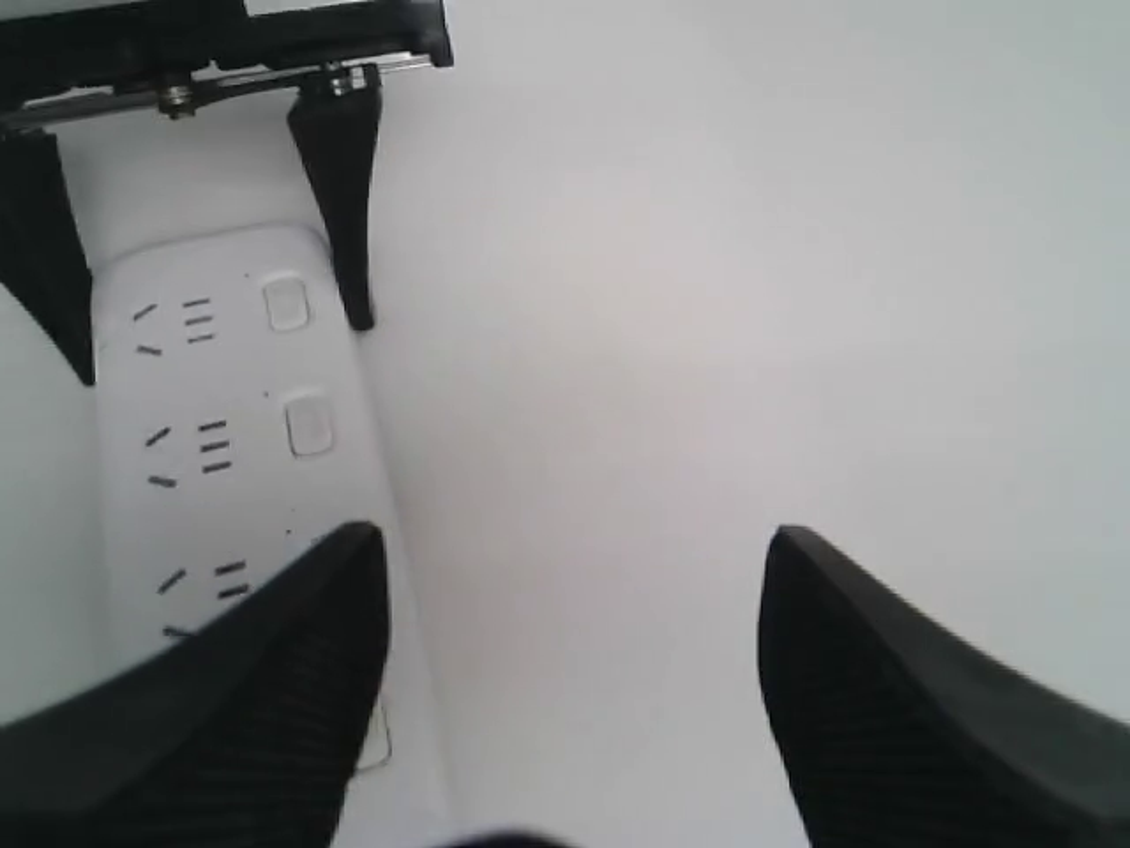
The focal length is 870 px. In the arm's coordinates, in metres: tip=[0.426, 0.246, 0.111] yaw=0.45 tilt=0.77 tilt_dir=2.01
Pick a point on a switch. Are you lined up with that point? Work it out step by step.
Switch: at (308, 414)
Spot straight below the gripper: (552, 701)
Error right in the image ≈ -0.071 m
Error up in the image ≈ 0.074 m
Image right, in the arm's axes = (cos(yaw), sin(yaw)) = (cos(0.45), sin(0.45)) = (0.900, 0.435)
Image up, in the arm's axes = (-sin(yaw), cos(yaw)) = (-0.435, 0.900)
Move = error right * image right + error up * image up = -0.071 * (0.900, 0.435) + 0.074 * (-0.435, 0.900) = (-0.096, 0.036) m
Target = tip + move = (0.426, 0.246) + (-0.096, 0.036) = (0.330, 0.282) m
Length of the move = sqrt((-0.096)^2 + 0.036^2) = 0.103 m
Lined up (within 0.02 m)? 0.103 >= 0.02, so no
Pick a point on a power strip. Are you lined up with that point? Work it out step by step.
Power strip: at (237, 424)
Spot straight below the gripper: (552, 701)
Error right in the image ≈ -0.089 m
Error up in the image ≈ 0.071 m
Image right, in the arm's axes = (cos(yaw), sin(yaw)) = (cos(0.45), sin(0.45)) = (0.900, 0.435)
Image up, in the arm's axes = (-sin(yaw), cos(yaw)) = (-0.435, 0.900)
Move = error right * image right + error up * image up = -0.089 * (0.900, 0.435) + 0.071 * (-0.435, 0.900) = (-0.111, 0.025) m
Target = tip + move = (0.426, 0.246) + (-0.111, 0.025) = (0.315, 0.271) m
Length of the move = sqrt((-0.111)^2 + 0.025^2) = 0.114 m
Lined up (within 0.02 m)? 0.114 >= 0.02, so no
